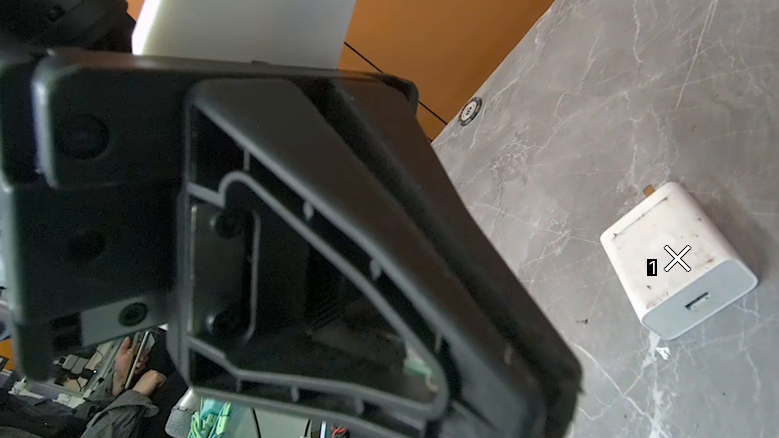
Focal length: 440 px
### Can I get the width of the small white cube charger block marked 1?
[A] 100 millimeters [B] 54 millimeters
B

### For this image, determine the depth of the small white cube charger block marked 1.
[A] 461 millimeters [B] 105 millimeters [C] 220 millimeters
C

